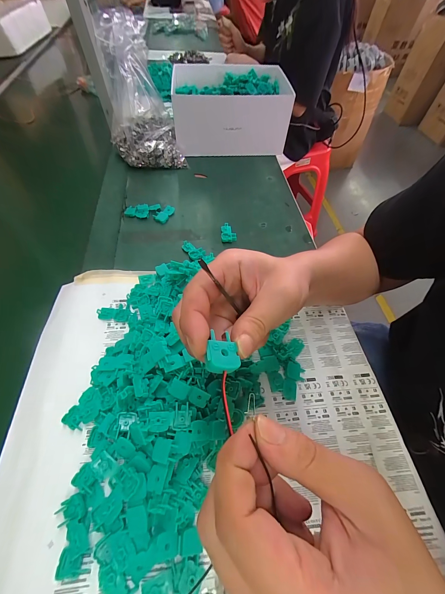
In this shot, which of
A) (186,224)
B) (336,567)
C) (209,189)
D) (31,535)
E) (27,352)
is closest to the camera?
(336,567)

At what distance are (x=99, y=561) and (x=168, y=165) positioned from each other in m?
0.615

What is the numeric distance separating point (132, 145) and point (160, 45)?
104.4 centimetres

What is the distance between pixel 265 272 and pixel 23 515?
321 millimetres

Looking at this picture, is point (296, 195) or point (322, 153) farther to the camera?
point (296, 195)

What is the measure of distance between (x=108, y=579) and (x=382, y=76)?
2.168m

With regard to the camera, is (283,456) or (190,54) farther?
(190,54)

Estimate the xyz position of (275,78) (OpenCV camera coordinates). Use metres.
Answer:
(0.126, -0.528, 0.595)

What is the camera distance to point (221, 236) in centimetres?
44.5

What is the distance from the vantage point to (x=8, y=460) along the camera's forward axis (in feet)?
0.870

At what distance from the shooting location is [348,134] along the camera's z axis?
1.567 meters

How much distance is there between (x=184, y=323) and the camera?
15.1 centimetres

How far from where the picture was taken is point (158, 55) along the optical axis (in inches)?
37.98

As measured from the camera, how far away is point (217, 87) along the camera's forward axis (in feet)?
1.994

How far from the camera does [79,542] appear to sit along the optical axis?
0.215m

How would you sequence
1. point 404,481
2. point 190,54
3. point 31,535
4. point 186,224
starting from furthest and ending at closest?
point 190,54 > point 186,224 > point 404,481 > point 31,535

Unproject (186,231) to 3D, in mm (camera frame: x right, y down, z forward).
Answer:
(-65, -120, 450)

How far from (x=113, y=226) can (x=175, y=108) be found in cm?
27.5

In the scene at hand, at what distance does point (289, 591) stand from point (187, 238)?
418mm

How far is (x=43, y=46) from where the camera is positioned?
40.53 inches

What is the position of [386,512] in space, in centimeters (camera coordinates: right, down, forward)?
(7.4, 9.7, 11.3)

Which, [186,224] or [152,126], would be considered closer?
[186,224]

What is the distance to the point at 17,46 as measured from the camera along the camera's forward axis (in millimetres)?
953
